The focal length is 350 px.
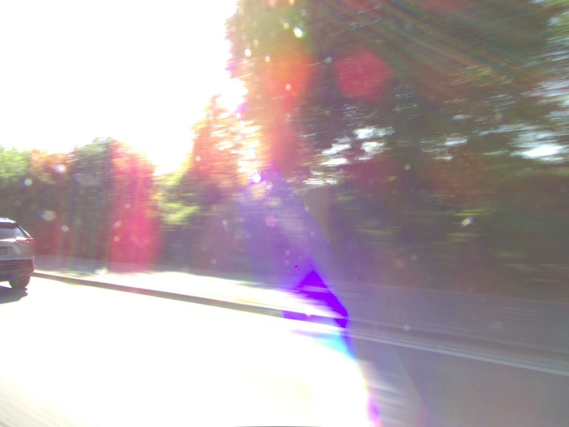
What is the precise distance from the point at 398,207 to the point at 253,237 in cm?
381

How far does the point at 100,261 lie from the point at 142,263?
2.31m

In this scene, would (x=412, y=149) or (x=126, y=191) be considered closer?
(x=412, y=149)

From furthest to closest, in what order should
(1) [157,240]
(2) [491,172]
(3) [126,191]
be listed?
(3) [126,191], (1) [157,240], (2) [491,172]

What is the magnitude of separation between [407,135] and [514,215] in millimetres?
3098

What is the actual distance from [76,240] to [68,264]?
2.56 m

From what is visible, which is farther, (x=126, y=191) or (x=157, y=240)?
(x=126, y=191)

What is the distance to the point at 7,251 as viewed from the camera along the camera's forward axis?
6795mm

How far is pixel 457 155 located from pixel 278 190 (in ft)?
25.4

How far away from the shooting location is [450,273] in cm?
831

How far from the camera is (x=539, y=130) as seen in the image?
7384mm

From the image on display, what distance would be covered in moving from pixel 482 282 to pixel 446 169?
100 inches

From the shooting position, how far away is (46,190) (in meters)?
16.2

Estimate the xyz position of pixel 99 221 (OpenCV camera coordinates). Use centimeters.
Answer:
(-730, 29, 1362)

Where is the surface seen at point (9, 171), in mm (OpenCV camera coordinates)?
(-13602, -1987, 17002)

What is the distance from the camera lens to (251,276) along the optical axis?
358 inches

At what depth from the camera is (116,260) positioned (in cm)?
1245

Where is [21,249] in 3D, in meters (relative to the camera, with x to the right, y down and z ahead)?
(-5.38, 0.71, 7.02)

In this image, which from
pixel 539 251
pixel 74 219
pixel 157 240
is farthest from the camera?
pixel 74 219

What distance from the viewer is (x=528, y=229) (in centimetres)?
651

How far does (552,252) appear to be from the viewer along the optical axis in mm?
7168

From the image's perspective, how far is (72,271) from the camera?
10300 millimetres

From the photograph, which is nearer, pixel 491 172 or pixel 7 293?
pixel 7 293
